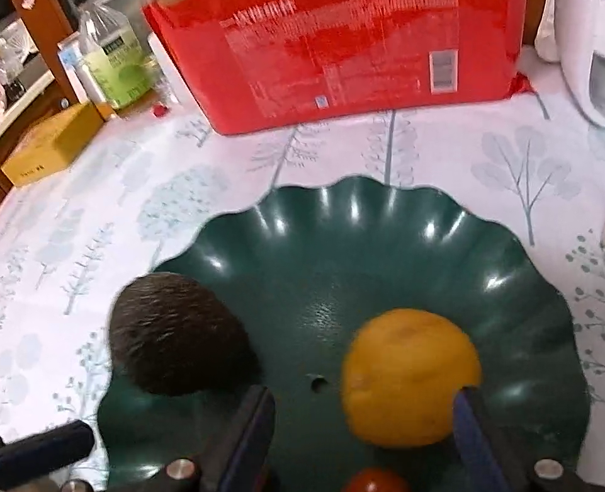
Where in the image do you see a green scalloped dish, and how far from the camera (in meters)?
(393, 211), 0.210 meters

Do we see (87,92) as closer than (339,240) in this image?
No

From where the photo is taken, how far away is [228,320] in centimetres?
17.6

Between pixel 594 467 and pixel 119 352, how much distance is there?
227mm

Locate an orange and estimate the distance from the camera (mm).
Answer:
[412, 385], 118 mm

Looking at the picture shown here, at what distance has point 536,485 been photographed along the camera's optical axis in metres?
0.058

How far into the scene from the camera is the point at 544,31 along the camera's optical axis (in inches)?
12.82

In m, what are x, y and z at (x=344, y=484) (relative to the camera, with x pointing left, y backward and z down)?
(-0.015, -0.141, 0.101)

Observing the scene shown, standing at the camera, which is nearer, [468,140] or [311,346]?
[311,346]

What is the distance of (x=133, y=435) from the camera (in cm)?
17.3

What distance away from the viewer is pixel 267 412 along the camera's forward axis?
0.352 feet

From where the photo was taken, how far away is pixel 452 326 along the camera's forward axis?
0.431 feet

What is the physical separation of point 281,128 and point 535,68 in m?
0.260

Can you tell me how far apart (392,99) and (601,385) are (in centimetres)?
25.5

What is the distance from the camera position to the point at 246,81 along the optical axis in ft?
0.936

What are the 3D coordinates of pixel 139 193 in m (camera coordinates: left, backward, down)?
(0.155, -0.339, -0.052)

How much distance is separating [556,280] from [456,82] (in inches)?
7.07

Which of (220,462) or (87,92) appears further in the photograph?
(87,92)

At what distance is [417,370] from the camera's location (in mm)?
119
